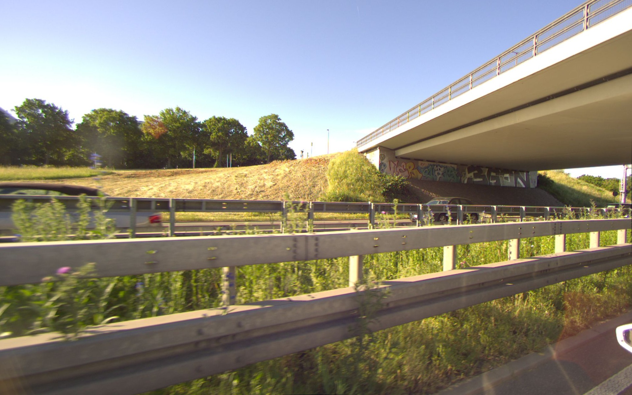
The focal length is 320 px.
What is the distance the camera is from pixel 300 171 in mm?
32356

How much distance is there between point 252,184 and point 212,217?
2196 cm

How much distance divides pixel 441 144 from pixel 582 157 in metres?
17.9

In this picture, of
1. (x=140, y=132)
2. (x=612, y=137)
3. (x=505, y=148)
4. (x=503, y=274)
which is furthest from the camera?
(x=140, y=132)

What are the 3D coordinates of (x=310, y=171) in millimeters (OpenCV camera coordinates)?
(-744, -2726, 32249)

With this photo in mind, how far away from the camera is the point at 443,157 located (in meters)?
38.6

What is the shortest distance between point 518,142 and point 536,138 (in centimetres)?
189

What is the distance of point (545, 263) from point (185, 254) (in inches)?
171

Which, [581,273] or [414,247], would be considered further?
[581,273]

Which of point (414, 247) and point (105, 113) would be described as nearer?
point (414, 247)

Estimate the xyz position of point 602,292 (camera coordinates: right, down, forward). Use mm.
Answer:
(4263, 1334, 4862)

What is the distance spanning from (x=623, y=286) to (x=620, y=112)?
14445mm

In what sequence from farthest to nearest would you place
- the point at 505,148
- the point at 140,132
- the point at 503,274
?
the point at 140,132, the point at 505,148, the point at 503,274

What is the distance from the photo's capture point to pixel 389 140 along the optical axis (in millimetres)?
31949

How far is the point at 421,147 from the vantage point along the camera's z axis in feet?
97.0

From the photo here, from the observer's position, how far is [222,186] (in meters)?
27.5

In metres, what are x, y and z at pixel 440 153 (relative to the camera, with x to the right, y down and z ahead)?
(12.71, -4.68, 33.74)

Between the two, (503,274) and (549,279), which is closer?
(503,274)

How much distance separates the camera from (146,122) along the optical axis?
6778 cm

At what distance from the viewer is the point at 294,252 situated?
7.48 feet

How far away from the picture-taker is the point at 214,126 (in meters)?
67.8

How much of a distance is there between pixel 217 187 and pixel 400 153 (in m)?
19.5

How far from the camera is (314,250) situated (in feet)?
7.79
